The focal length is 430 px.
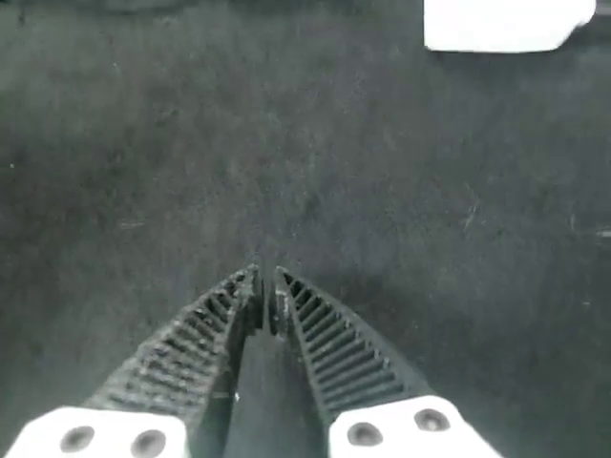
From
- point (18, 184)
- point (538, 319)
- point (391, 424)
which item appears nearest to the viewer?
point (391, 424)

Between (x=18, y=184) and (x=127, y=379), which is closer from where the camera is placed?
(x=127, y=379)

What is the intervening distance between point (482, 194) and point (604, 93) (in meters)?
0.059

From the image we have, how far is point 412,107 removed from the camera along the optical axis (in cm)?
15.6

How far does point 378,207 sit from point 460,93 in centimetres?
5.2

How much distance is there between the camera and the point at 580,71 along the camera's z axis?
0.155 metres

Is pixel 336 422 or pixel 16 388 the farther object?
pixel 16 388

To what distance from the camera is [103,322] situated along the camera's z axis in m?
0.142

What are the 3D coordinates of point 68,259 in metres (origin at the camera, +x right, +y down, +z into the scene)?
(-0.079, 0.013, 0.149)

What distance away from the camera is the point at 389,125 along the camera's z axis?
0.154 meters

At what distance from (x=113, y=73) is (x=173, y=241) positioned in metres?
0.072

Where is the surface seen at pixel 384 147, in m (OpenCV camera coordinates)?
(0.030, -0.026, 0.152)

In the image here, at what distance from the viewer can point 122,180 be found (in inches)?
6.10

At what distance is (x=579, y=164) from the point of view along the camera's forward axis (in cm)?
14.6

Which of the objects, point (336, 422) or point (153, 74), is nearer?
point (336, 422)

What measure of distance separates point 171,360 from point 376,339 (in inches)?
1.75

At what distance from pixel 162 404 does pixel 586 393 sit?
0.121 metres

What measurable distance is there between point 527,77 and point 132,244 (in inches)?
5.94

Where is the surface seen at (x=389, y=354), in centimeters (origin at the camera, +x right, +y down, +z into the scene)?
(1.9, 2.8, 9.3)

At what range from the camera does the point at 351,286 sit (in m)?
0.140

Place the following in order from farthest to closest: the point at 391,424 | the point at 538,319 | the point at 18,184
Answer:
1. the point at 18,184
2. the point at 538,319
3. the point at 391,424

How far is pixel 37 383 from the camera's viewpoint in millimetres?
139

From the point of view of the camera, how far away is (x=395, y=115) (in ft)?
0.509
